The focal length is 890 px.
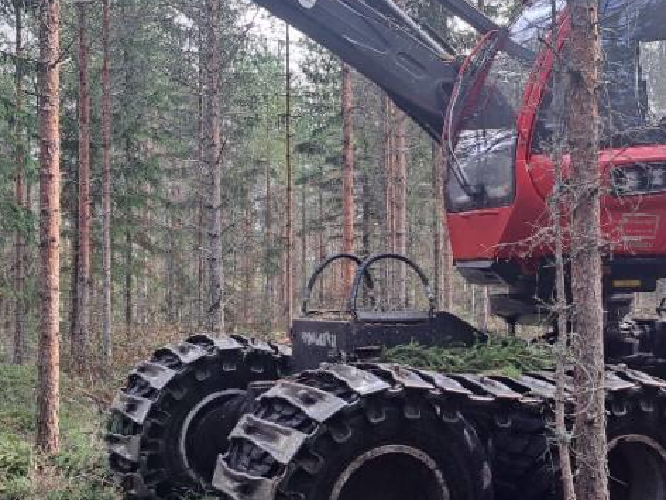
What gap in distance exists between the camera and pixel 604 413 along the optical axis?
439 cm

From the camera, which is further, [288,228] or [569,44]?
[288,228]

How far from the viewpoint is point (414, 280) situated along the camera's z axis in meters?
31.0

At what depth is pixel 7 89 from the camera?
1552 centimetres

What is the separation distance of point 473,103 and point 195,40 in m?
20.6

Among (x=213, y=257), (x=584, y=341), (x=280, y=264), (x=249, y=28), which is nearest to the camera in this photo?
(x=584, y=341)

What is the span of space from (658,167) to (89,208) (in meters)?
15.5

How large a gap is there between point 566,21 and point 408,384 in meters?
2.49

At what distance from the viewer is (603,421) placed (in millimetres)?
4297

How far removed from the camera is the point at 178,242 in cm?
3181

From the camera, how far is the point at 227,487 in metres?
4.34

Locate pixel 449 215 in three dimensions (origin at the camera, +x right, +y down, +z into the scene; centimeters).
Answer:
(86, -25, 652)

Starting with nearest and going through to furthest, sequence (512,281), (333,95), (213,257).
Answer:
(512,281)
(213,257)
(333,95)

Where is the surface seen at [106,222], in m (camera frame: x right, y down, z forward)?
(-4.86, -0.60, 20.36)

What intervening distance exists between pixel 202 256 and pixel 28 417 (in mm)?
12856

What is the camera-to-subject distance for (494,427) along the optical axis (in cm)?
482

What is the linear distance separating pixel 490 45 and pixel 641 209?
1584 millimetres

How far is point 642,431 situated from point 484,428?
94 cm

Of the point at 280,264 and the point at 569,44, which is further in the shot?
the point at 280,264

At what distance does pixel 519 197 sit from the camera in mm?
5713

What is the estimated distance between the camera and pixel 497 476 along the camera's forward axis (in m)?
4.82

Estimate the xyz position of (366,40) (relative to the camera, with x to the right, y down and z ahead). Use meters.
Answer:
(0.24, -1.45, 6.24)

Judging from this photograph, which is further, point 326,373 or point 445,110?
point 445,110
